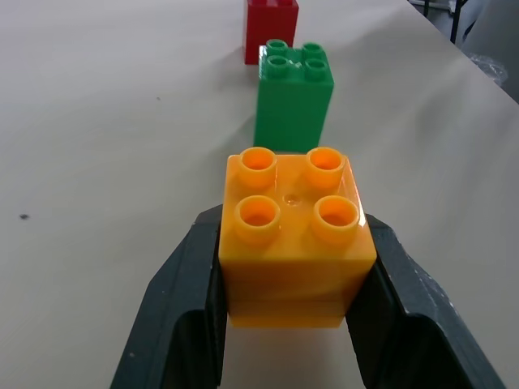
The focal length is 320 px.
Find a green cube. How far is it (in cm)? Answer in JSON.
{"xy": [293, 96], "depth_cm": 13.6}
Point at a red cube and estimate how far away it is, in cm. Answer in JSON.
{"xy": [270, 32], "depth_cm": 20.1}
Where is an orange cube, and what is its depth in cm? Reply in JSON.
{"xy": [291, 236], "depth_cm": 6.9}
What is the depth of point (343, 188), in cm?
8.1
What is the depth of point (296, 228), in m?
0.070
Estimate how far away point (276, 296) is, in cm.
7.4
